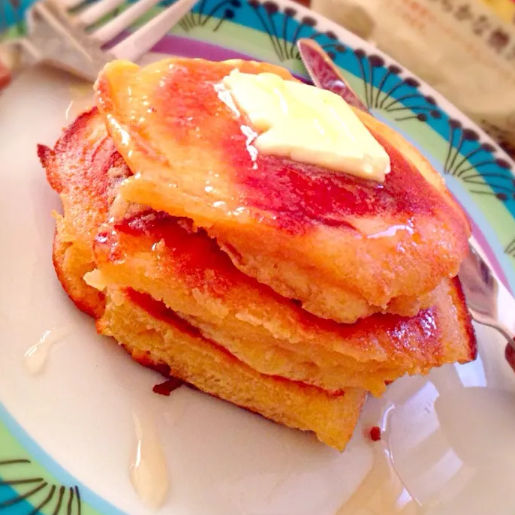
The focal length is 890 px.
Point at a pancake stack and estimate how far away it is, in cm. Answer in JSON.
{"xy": [252, 251], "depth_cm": 20.0}
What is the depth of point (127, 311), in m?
0.210
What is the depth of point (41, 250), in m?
0.221
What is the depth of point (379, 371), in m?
0.215
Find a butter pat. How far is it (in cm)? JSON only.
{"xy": [306, 125], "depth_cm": 21.3}
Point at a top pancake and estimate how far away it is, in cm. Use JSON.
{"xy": [281, 196], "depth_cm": 20.0}
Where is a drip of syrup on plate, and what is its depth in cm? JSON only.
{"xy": [148, 465], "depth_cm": 20.0}
